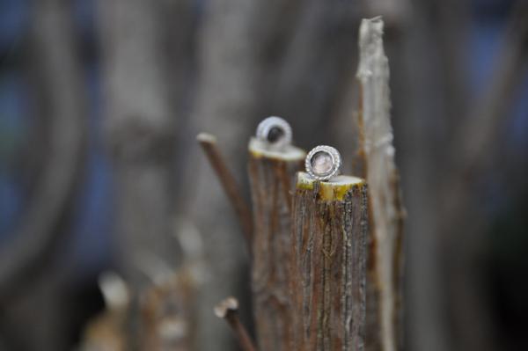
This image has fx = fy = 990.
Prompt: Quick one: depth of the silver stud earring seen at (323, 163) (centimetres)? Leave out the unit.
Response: 20.1

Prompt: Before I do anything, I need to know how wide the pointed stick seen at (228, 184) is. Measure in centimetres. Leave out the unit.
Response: 0.4

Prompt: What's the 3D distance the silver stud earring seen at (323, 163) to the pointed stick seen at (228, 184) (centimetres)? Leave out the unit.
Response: 4.9

